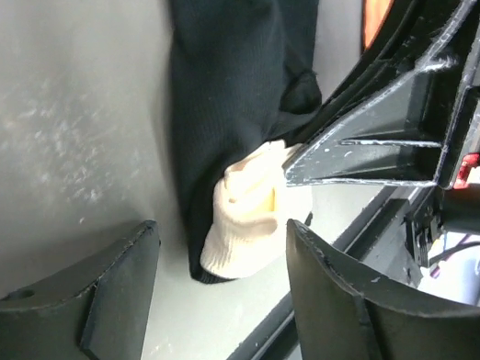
Left/right offset of the black briefs located at x=231, y=82 with respect to the end effector, in cm? Format: JSON Positive means right.
Answer: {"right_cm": 0.4}
Going 7 cm along the direction the fingers point: short of the black briefs located at x=231, y=82 still? Format: JSON
Answer: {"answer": false}
